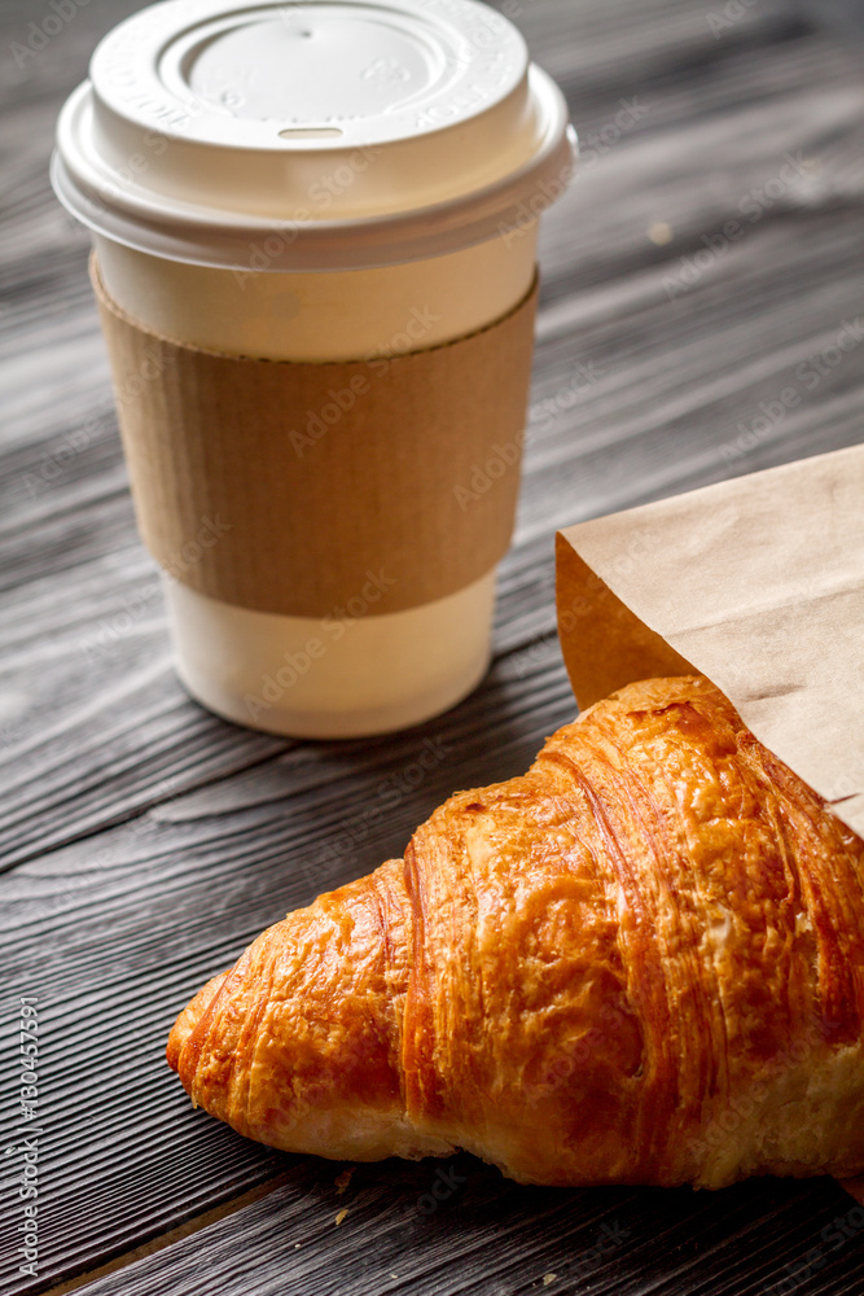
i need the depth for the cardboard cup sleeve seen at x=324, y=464 36.2 cm
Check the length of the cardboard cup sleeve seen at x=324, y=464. 7.7 cm
